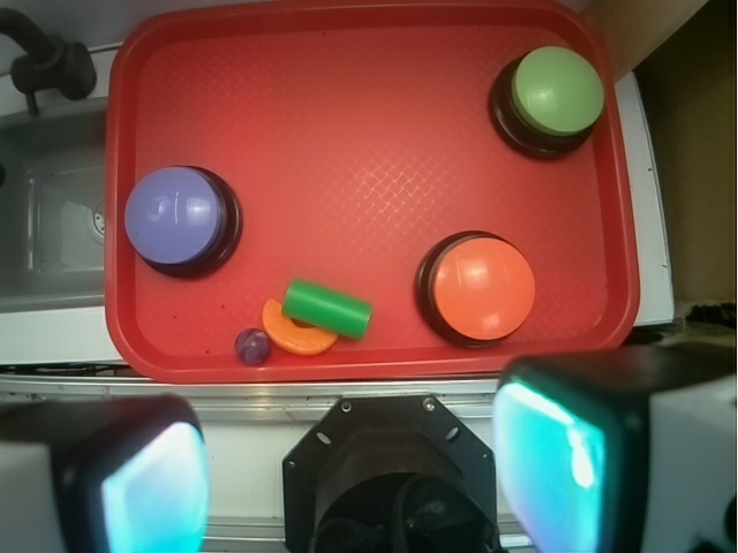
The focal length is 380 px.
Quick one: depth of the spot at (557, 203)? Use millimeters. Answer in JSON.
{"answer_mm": 315}
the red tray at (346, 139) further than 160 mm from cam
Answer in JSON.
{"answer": true}
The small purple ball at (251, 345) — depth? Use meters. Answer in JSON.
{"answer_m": 0.291}
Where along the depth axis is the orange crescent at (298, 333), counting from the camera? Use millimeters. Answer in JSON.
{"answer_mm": 297}
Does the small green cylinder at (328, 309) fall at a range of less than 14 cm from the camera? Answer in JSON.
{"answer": false}
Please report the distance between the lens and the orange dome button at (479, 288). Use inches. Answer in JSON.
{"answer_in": 10.9}
